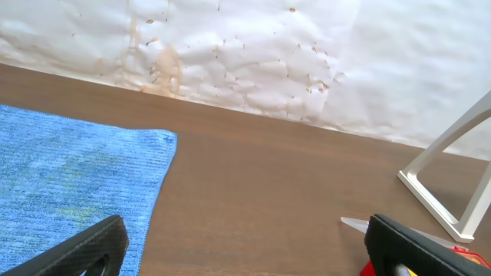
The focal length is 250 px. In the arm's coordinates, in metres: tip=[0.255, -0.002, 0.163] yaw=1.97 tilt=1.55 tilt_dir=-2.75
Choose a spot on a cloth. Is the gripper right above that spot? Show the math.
Cloth: pixel (62, 176)
Going straight down, the gripper lands: below the picture
Offset right in the picture: about -0.204 m
Offset up in the picture: about 0.173 m
Picture right, in the arm's axes = (cos(yaw), sin(yaw)) = (cos(1.97), sin(1.97)) = (-0.389, 0.921)
Picture up, in the arm's axes = (-sin(yaw), cos(yaw)) = (-0.921, -0.389)
Move = offset right * picture right + offset up * picture up = -0.204 * (-0.389, 0.921) + 0.173 * (-0.921, -0.389) = (-0.080, -0.255) m
Goal = tip + move = (0.255, -0.002) + (-0.080, -0.255) = (0.175, -0.257) m
Length of the move = sqrt((-0.080)^2 + (-0.255)^2) = 0.267 m
Lined up (within 0.02 m)? 0.267 >= 0.02, so no
